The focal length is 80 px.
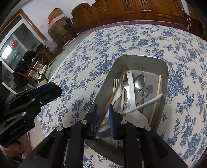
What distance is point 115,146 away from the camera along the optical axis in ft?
0.432

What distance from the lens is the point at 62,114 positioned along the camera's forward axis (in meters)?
0.243

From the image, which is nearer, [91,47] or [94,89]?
[94,89]

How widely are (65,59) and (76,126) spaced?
555 mm

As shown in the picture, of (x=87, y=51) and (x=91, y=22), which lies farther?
(x=91, y=22)

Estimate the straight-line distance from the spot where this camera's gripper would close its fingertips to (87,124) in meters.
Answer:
0.054

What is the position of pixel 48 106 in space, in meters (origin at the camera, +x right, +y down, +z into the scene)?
(-0.259, 0.093, 0.307)

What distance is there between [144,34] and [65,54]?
1.939 ft

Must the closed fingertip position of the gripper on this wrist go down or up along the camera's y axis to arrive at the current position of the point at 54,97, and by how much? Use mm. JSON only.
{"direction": "up", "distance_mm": 20}

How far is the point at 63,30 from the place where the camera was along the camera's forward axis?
50.35 inches

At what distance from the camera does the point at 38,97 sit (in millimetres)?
82

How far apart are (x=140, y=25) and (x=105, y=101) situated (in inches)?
20.52

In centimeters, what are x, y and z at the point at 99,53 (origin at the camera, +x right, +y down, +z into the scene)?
(-1.4, -14.6, 32.9)

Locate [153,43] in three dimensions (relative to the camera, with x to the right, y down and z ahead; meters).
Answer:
(0.197, -0.170, 0.232)

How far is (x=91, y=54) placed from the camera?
0.355m

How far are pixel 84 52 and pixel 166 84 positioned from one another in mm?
416

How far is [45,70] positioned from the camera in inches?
19.25

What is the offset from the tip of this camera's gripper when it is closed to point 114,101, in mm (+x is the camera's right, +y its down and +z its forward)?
(27, -4, 58)

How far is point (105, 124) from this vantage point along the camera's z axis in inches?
5.77

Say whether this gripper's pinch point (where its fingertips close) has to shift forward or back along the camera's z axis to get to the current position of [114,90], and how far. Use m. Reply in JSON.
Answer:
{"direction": "forward", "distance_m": 0.065}

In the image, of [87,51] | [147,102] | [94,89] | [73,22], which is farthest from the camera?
[73,22]

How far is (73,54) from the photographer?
482 millimetres

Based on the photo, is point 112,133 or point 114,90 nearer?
point 112,133

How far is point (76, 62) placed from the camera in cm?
39.0

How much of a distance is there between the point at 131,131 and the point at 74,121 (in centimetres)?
19.2

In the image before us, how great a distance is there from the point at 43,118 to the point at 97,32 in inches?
27.35

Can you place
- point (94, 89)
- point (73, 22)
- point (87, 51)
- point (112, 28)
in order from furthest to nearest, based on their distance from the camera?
point (73, 22), point (112, 28), point (87, 51), point (94, 89)
